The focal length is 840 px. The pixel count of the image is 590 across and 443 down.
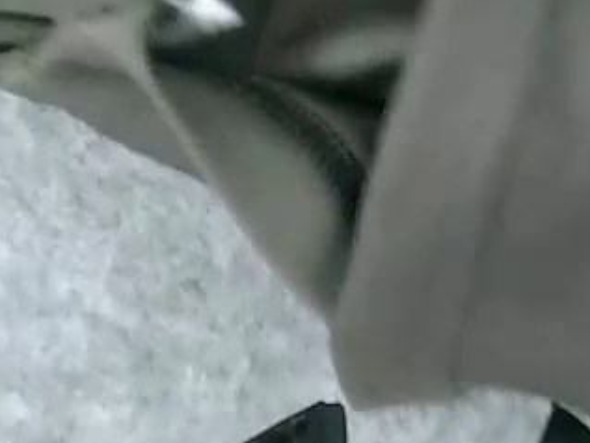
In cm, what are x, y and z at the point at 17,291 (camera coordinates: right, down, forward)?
(-4.8, 1.3, 15.5)

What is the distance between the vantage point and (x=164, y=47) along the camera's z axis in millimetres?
130

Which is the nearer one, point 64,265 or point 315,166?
point 315,166

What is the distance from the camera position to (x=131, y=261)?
0.15 meters

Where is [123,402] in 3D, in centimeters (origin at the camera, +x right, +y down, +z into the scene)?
(-3.2, 3.4, 16.0)

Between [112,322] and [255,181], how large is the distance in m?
0.04

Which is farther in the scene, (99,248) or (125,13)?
(99,248)

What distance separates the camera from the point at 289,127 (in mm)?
131

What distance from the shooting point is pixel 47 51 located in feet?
0.44

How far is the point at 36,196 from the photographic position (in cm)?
14.9

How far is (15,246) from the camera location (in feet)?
0.50

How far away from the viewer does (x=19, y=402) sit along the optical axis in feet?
0.54

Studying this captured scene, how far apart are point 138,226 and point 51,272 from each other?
1.9 cm

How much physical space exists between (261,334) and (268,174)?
3.5 cm

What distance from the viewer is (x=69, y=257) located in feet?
0.50

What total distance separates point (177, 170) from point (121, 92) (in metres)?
0.01

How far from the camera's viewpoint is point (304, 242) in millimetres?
132

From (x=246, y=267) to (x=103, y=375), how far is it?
0.04 meters

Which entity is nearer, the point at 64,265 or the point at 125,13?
the point at 125,13

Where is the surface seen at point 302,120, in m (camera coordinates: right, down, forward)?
(0.001, -0.016, 0.132)

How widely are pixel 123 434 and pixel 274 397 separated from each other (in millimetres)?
30
